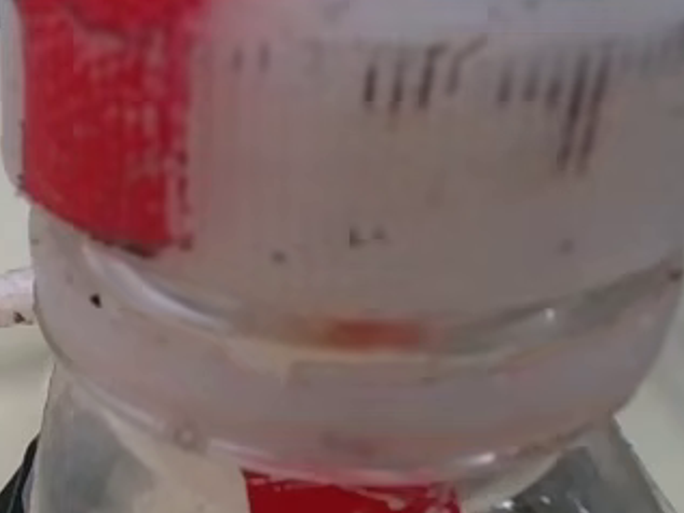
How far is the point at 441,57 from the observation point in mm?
66

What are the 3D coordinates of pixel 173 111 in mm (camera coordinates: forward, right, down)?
(70, -14, -12)

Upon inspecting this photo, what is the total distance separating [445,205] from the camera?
0.071 metres

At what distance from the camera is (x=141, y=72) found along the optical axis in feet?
0.227

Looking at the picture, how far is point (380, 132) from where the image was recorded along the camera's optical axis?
69 millimetres

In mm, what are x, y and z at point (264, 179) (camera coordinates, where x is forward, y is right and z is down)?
(70, -6, -6)

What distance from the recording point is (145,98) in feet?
0.231

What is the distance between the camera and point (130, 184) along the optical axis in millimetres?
72

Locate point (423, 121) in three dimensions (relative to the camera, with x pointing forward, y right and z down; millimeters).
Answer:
(69, 6, -10)

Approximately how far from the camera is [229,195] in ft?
0.231

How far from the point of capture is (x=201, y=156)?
7.0 cm

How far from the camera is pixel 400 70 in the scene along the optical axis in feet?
0.216
